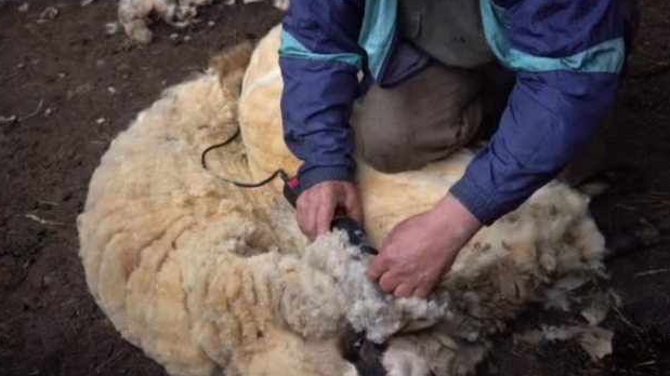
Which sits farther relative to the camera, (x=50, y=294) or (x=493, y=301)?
(x=50, y=294)

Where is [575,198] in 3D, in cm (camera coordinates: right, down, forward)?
(86, 4, 296)

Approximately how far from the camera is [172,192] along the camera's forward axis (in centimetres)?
300

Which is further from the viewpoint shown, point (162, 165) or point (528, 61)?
point (162, 165)

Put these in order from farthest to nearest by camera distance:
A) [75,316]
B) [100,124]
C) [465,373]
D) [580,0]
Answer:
1. [100,124]
2. [75,316]
3. [465,373]
4. [580,0]

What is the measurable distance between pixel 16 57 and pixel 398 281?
3345 millimetres

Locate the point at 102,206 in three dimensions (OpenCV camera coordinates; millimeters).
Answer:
(-858, 70, 3064)

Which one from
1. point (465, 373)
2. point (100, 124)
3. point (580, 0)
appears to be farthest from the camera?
point (100, 124)

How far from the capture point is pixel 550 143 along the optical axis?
7.74 ft

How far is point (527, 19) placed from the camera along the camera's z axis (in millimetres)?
2339

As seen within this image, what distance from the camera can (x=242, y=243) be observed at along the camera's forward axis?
9.24ft

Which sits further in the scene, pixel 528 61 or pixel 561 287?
pixel 561 287

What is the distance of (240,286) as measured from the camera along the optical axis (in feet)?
8.71

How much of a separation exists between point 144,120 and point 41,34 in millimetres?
2007

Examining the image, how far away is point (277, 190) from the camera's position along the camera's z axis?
3.17 m

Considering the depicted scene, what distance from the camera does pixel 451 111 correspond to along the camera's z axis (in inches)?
121

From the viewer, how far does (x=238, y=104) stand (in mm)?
3433

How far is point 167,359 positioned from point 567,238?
4.88ft

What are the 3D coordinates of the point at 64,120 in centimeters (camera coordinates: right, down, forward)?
(-142, -35, 435)

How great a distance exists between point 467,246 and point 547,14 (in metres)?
0.85

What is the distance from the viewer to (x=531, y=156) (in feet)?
7.78

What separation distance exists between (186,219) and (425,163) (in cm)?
90

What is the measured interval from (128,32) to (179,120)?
176cm
